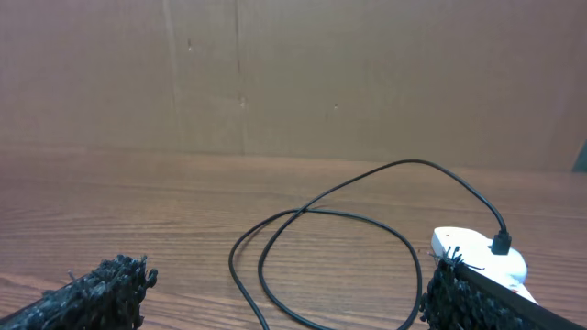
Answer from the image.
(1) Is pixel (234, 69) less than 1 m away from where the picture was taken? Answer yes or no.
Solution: yes
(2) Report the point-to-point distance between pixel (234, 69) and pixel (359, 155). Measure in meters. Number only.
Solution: 0.310
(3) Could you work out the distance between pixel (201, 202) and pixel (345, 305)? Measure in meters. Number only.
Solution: 0.281
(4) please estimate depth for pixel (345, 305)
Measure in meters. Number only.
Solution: 0.302
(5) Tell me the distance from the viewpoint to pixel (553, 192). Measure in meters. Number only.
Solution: 0.509
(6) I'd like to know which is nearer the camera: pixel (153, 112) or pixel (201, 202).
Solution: pixel (201, 202)
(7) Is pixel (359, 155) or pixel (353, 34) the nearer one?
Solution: pixel (353, 34)
